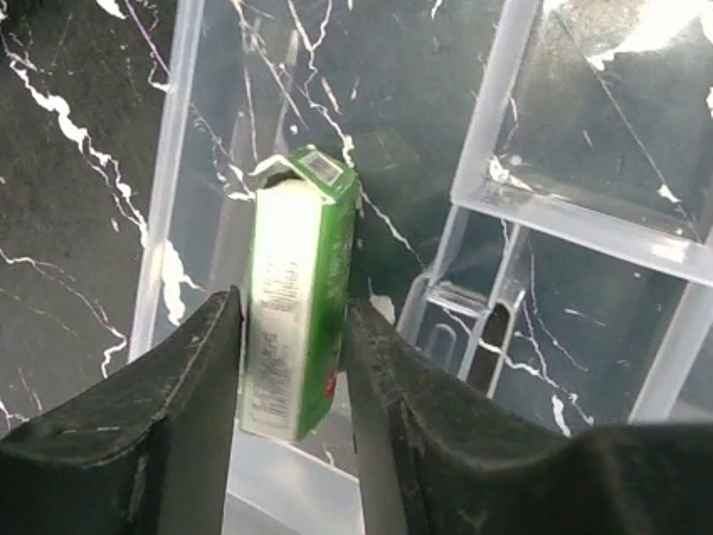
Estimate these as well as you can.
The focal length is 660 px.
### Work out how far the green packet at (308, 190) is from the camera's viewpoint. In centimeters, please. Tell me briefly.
The depth of the green packet is 15 cm.

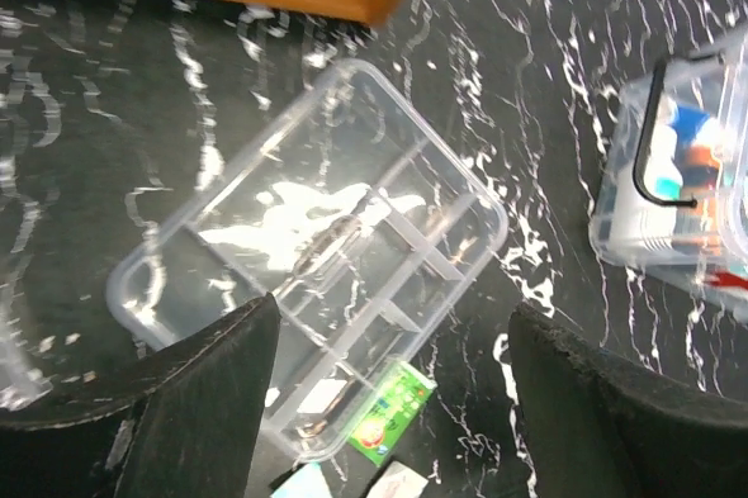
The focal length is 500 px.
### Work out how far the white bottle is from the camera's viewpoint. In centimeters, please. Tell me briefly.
The depth of the white bottle is 35 cm.

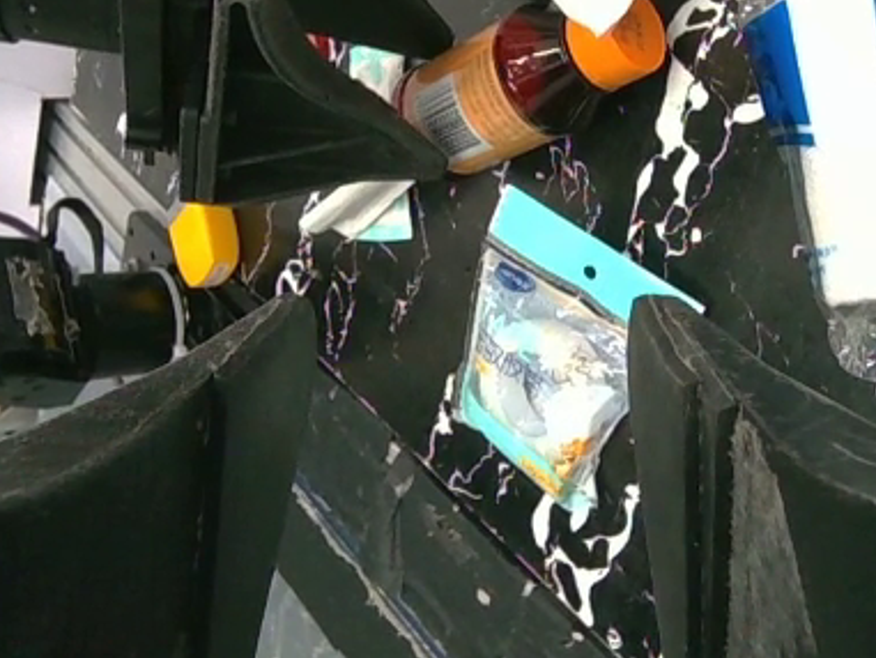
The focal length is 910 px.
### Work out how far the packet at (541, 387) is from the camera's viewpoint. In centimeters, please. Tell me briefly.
The depth of the packet at (541, 387) is 30 cm.

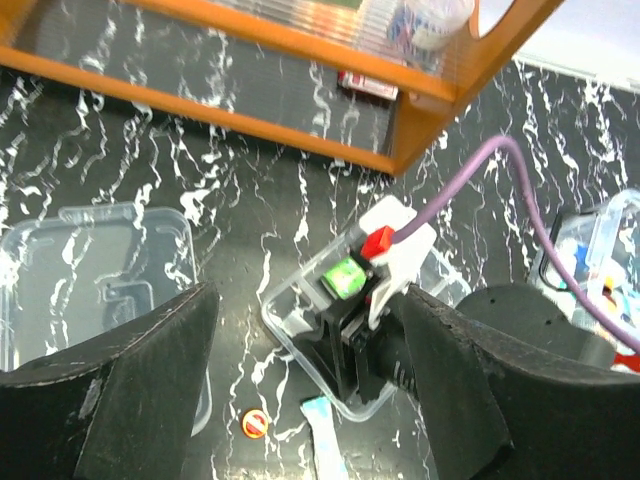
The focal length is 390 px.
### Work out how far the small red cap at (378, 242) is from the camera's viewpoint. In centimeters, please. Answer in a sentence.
The depth of the small red cap at (378, 242) is 23 cm.

